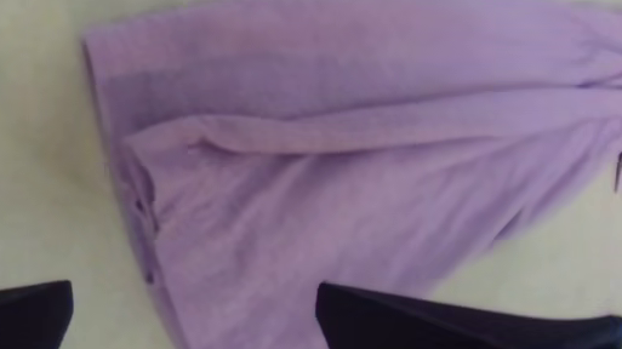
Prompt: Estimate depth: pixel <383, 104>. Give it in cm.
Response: Roughly 19.0 centimeters from the viewpoint.

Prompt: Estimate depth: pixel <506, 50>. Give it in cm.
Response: Roughly 22.8 centimeters from the viewpoint.

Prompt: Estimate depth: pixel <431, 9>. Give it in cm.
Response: Roughly 19.7 centimeters from the viewpoint.

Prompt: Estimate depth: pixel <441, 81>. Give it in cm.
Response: Roughly 20.6 centimeters from the viewpoint.

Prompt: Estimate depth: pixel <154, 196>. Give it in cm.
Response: Roughly 14.7 centimeters from the viewpoint.

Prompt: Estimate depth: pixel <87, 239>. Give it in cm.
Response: Roughly 14.1 centimeters from the viewpoint.

